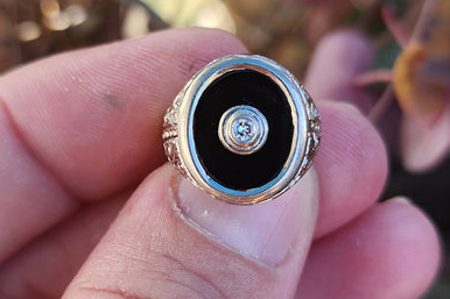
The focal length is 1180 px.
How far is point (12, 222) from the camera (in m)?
0.20
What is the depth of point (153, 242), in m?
0.15
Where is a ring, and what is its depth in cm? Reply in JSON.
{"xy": [243, 129], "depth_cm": 14.6}
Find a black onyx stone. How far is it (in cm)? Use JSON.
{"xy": [244, 163], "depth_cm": 14.8}
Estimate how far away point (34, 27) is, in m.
0.24
